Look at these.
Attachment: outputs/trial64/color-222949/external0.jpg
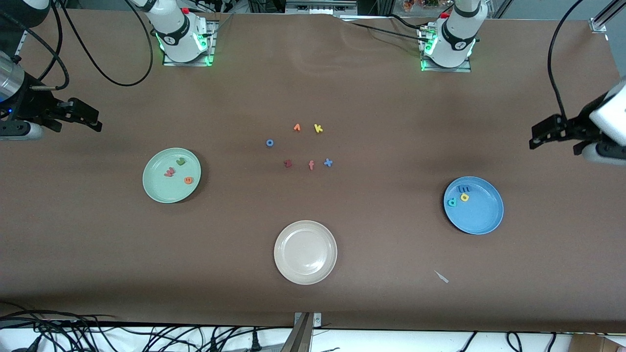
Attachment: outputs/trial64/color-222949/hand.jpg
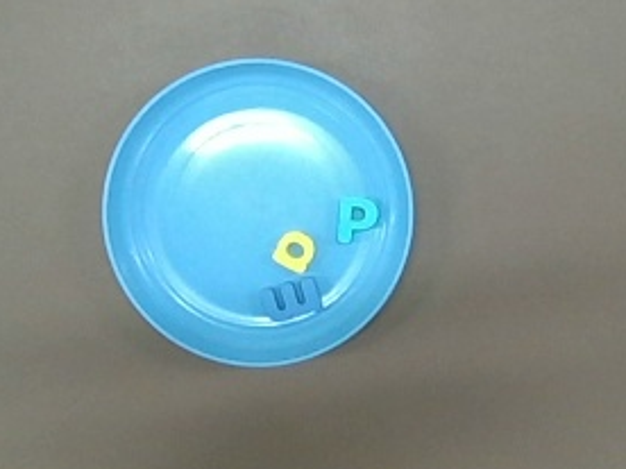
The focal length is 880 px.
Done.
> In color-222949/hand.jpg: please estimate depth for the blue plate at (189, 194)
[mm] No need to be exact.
575 mm
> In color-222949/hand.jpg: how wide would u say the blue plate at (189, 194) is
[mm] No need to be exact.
198 mm
